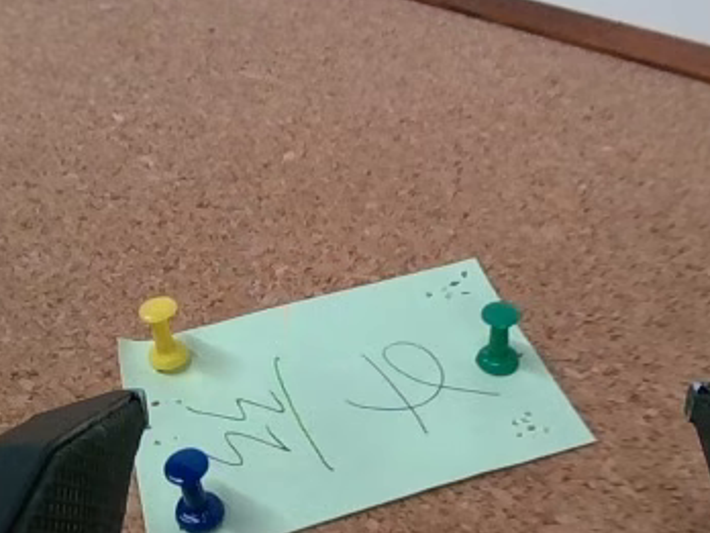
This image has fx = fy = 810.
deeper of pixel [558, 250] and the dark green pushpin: Pixel [558, 250].
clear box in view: No.
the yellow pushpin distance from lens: 14.5 cm.
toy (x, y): Not in this picture.
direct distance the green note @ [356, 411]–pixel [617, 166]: 9.8 cm.
